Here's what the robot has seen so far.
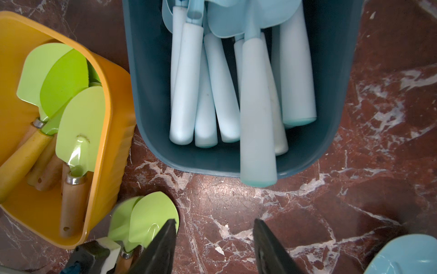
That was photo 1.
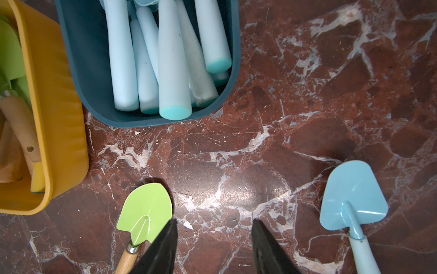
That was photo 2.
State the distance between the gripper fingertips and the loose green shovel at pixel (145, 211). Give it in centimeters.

about 18.8 centimetres

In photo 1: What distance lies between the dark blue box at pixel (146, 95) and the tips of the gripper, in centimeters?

about 12.5 centimetres

